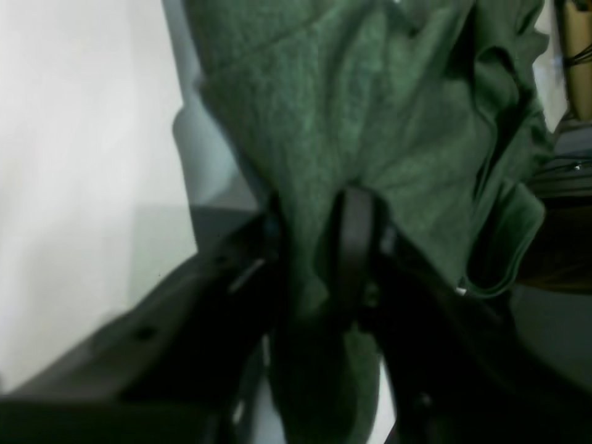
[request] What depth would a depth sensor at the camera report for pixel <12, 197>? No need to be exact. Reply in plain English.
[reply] Around 8 cm.
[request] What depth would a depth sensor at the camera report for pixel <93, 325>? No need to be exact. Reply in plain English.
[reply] Around 9 cm.
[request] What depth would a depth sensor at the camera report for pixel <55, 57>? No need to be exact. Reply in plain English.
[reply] Around 8 cm.
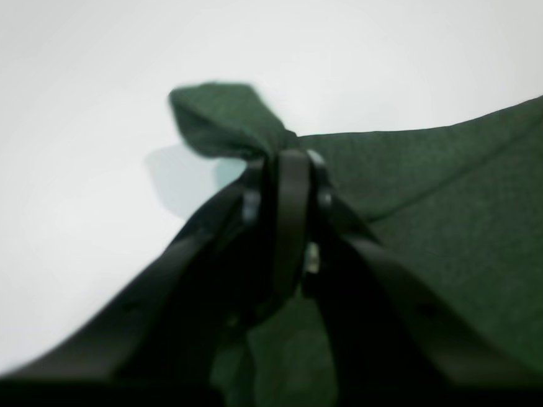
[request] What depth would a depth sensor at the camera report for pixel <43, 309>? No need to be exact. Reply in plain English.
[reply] Around 14 cm.
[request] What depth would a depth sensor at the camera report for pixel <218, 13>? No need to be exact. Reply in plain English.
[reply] Around 20 cm.
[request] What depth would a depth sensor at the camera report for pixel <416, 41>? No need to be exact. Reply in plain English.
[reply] Around 22 cm.
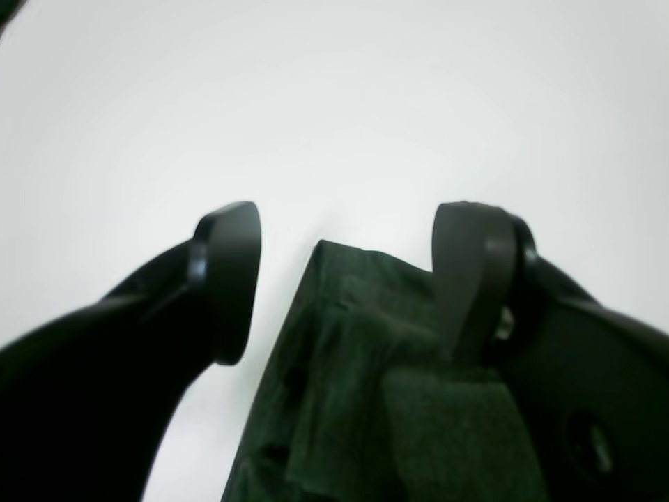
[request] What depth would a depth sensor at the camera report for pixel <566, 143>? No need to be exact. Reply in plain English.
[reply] Around 22 cm.
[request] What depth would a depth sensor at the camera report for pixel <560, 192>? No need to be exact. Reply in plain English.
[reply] Around 21 cm.
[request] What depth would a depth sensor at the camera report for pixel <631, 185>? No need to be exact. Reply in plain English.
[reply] Around 22 cm.
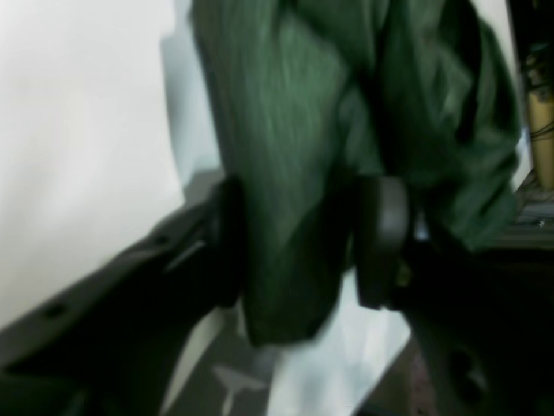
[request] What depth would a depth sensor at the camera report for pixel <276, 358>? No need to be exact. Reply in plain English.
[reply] Around 12 cm.
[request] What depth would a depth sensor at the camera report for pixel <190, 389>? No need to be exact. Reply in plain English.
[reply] Around 10 cm.
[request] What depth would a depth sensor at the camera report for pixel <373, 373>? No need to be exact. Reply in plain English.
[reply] Around 16 cm.
